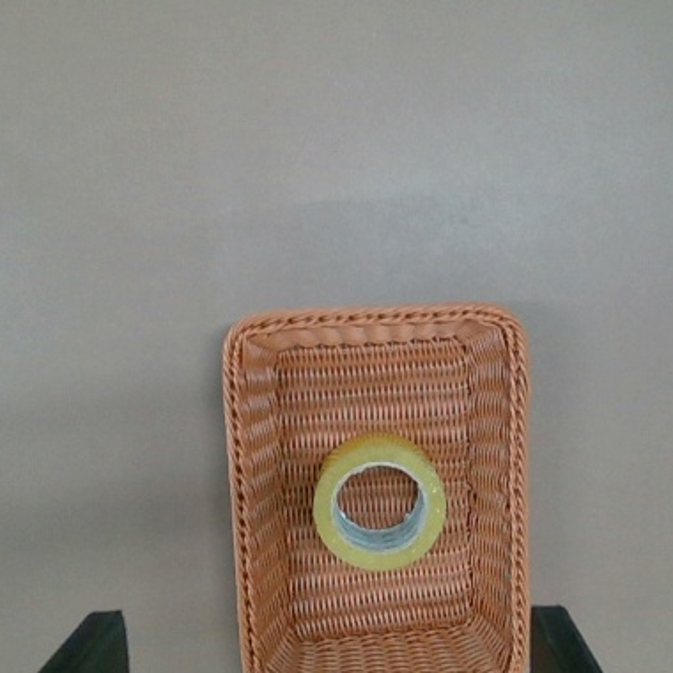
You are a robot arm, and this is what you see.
Along where the gripper points, the separation between its tips and the tape at pixel x=395, y=546 is 41.4 cm.
Compared with the jaws, the tape at pixel x=395, y=546 is off to the right.
